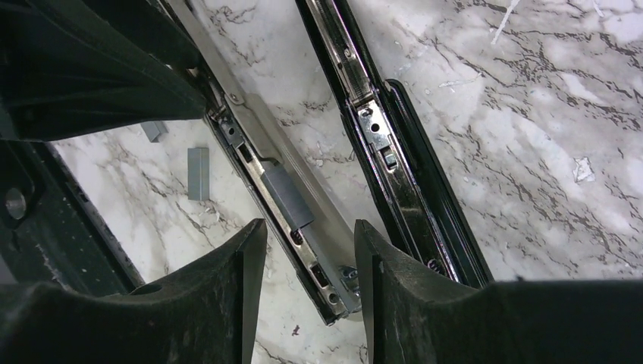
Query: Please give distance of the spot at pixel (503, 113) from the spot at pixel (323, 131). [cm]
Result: Estimated: 9.5 cm.
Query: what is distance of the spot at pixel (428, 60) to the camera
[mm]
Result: Close to 169 mm.
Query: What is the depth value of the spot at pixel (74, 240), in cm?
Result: The camera is 29.9 cm from the spot at pixel (74, 240).
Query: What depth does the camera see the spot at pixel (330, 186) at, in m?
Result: It's 0.196 m away.
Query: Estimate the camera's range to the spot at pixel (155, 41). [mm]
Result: Maybe 175 mm.
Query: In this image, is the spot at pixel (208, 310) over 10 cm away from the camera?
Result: no
